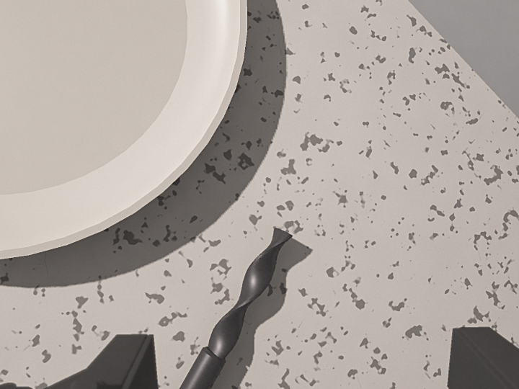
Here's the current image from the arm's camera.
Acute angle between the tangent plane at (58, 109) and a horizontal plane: 0 degrees
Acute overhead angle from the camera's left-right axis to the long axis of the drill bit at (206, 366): 60 degrees
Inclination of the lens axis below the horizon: 78 degrees
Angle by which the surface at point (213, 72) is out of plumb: 64 degrees
